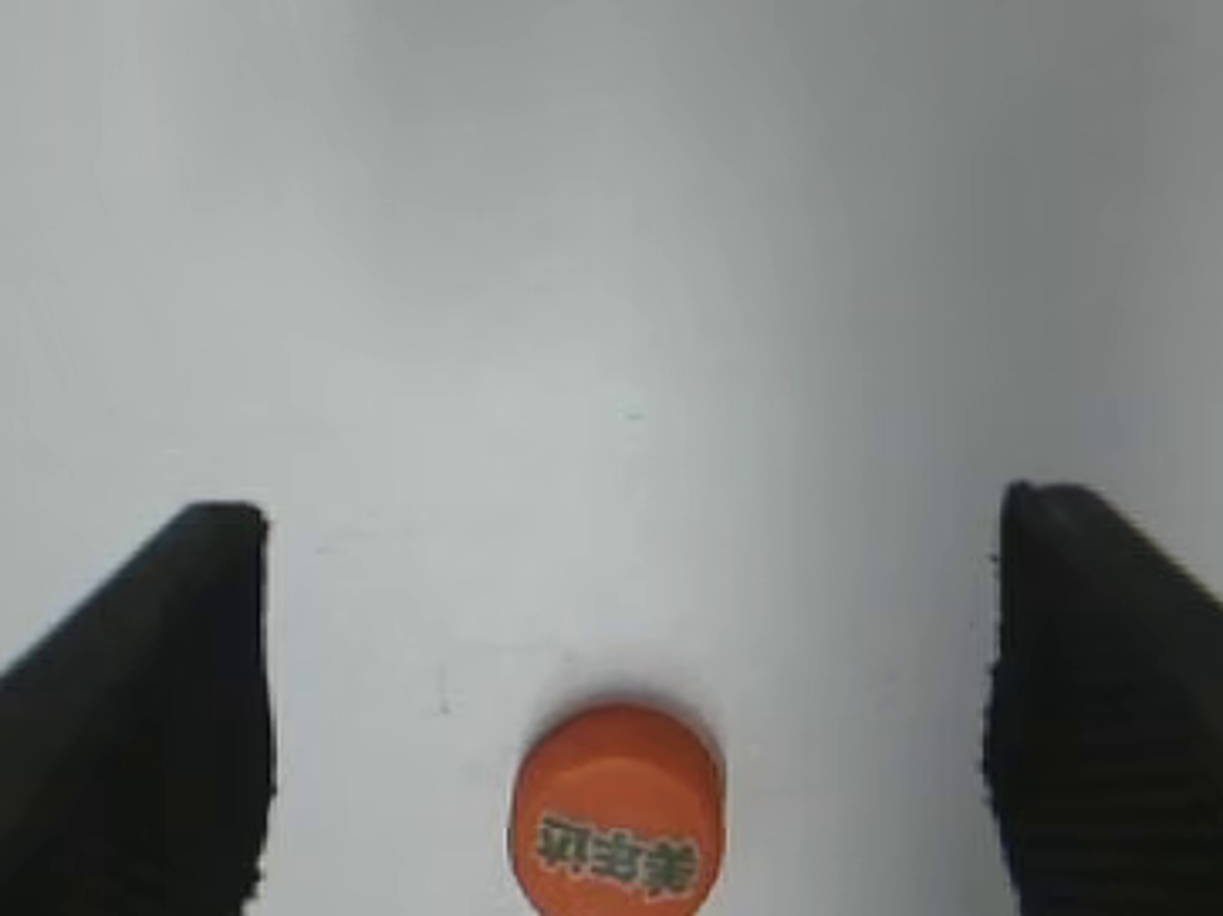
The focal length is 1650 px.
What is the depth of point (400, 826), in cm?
23.1
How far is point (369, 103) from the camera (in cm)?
20.7
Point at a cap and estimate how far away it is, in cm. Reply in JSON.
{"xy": [619, 819], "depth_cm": 21.6}
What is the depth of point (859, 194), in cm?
20.7
